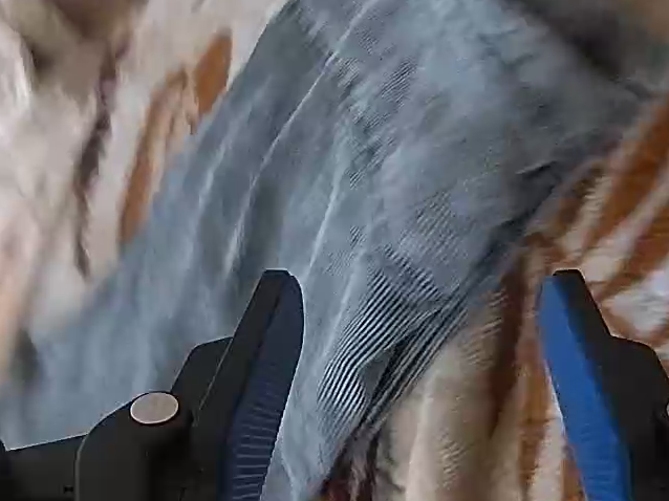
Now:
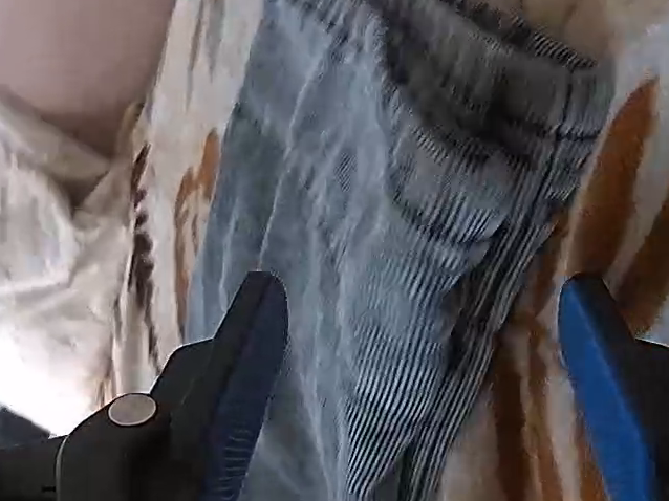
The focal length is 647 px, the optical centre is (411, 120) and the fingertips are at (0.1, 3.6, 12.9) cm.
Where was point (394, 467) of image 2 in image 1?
[393, 349]
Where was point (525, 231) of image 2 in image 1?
[575, 158]
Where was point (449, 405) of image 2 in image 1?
[459, 302]
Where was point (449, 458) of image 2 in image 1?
[442, 354]
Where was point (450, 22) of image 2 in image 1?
out of view
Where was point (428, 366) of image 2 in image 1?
[448, 264]
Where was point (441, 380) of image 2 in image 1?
[459, 278]
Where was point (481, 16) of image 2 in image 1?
out of view
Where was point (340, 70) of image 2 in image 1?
out of view
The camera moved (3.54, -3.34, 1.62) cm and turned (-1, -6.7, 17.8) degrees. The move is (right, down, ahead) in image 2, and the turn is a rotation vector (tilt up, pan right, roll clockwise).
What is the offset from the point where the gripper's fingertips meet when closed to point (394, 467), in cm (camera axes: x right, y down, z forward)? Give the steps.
In image 1: (393, 349)
Lens distortion: too large to triangulate
Estimated depth ≈ 14.3 cm
Right of the camera ≈ -0.4 cm
Down from the camera ≈ 8.6 cm
Offset = (right, down, depth) - fingertips = (-0.4, 8.6, 14.3) - (0.1, 3.6, 12.9) = (-0.5, 5.0, 1.4) cm
Is that point where the fingertips would close? no
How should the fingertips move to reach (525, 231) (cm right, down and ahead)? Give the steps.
In image 1: (575, 158)
Lens distortion: small
Corrected for the turn = (575, 158) rotated by (1, 6.7, -17.8) degrees = (659, 82)
Disparity in y = 82 - 231 = -149 px
Pixels from centre = 82 - 120 = -38 px
Depth = (focal length × move down - pixels from centre × move ahead) / disparity = (647 × (-3.34) - (-38) × 1.62) / (-149) = (-2160.98 - (-61.56)) / (-149) = -2099.42 / (-149) = 14.1 cm
Right of the camera = (x - centre x) × depth / focal length = (525 - 411) × 14.1 / 647 = 2.5 cm
Down from the camera = (y - centre y) × depth / focal length = (231 - 120) × 14.1 / 647 = 2.4 cm
Offset = (right, down, depth) - fingertips = (2.5, 2.4, 14.1) - (0.1, 3.6, 12.9) = (2.4, -1.2, 1.2) cm
Is that point where the fingertips would close? maybe
